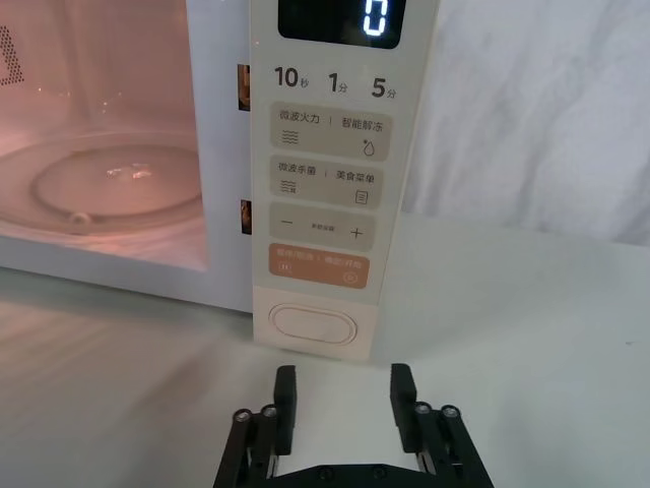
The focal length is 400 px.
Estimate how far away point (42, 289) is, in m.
0.329
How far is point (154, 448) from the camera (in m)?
0.225
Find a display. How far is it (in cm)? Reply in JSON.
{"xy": [355, 22], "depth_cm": 16.7}
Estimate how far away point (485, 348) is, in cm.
31.8
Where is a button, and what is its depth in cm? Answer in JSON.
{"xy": [297, 320], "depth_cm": 26.3}
